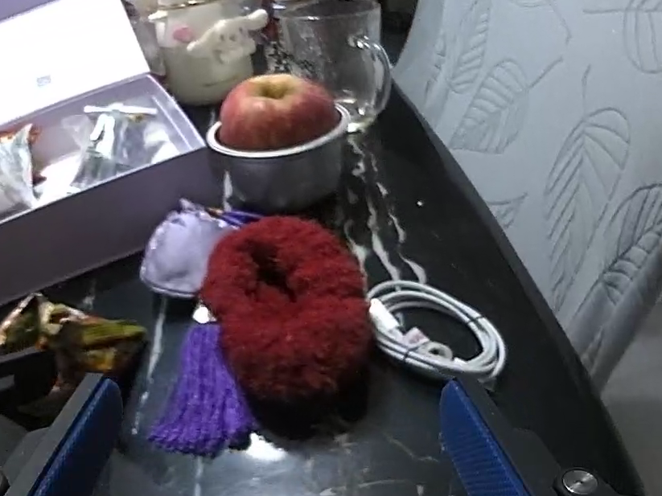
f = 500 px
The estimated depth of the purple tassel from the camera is 211 mm.
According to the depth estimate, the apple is 296 mm from the camera.
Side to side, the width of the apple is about 75 mm.
